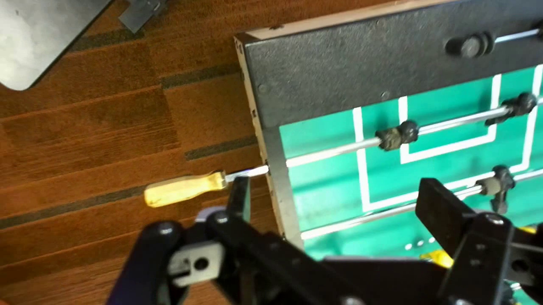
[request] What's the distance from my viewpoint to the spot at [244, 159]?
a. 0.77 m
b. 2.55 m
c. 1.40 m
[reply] c. 1.40 m
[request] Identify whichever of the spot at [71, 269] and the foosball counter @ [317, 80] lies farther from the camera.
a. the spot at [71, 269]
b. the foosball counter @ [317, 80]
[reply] a. the spot at [71, 269]
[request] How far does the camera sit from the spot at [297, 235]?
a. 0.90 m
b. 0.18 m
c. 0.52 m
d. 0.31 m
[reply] c. 0.52 m
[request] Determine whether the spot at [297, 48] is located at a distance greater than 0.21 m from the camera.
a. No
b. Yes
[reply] b. Yes
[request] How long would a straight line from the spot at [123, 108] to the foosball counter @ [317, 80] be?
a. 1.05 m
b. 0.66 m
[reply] a. 1.05 m
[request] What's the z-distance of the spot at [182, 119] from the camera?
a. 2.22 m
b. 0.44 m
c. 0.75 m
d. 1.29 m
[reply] d. 1.29 m
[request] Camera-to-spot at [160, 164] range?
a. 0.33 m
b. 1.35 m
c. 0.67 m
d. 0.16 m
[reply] b. 1.35 m
